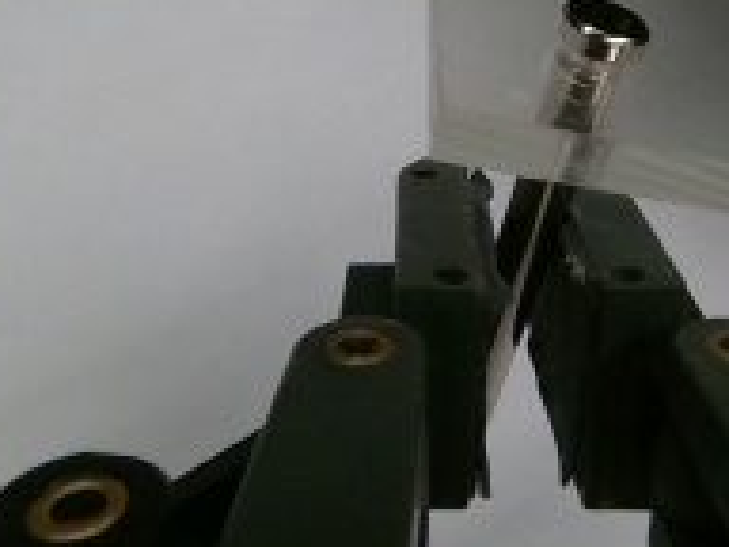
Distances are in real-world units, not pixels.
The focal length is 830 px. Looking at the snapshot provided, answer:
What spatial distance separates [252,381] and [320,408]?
0.09m

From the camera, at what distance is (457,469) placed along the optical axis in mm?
82

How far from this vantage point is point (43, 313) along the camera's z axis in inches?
6.02

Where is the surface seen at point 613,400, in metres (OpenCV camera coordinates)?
(0.025, 0.013, 0.080)

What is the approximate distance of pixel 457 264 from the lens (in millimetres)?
86

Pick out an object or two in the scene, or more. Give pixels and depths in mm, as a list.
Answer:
- shiny metal peg (586, 58): 78 mm

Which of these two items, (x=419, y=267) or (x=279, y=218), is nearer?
(x=419, y=267)

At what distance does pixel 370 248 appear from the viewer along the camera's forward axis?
0.17 m

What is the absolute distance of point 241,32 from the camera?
0.19 m

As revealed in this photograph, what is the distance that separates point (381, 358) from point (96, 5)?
14.8 cm

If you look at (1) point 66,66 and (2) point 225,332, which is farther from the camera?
(1) point 66,66

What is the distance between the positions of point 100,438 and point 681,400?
0.10 meters

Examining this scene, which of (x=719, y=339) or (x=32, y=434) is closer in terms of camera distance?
(x=719, y=339)

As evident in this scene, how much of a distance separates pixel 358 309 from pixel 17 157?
0.11m

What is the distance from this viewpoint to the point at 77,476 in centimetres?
6.6

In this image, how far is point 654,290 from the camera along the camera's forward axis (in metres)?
0.08

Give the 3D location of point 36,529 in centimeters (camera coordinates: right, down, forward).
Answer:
(-2.3, 1.8, 6.1)

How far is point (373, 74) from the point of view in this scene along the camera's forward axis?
192mm
